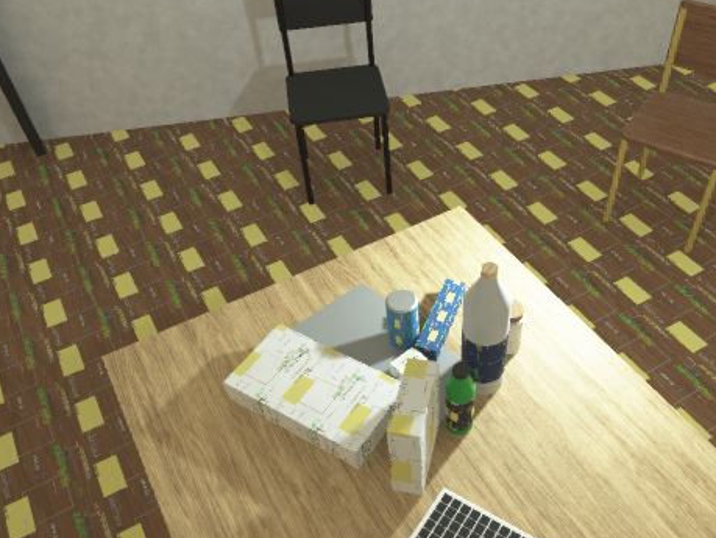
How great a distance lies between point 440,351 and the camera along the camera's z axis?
143.4cm

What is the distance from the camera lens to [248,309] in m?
1.576

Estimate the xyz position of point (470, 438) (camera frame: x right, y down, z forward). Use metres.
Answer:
(0.215, 0.326, 1.276)

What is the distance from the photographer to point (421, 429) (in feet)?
3.534

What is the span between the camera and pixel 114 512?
2276 millimetres

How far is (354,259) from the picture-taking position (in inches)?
65.55

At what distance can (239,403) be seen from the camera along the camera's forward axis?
138.2cm

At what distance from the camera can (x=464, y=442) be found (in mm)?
1272

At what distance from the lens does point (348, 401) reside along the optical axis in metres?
1.297

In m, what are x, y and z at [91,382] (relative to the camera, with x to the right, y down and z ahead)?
(-1.013, 0.445, 2.686)

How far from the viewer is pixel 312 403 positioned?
130.2cm

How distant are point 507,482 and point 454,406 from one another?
0.168 meters

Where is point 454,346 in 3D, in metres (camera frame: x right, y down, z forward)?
(0.207, 0.169, 1.442)
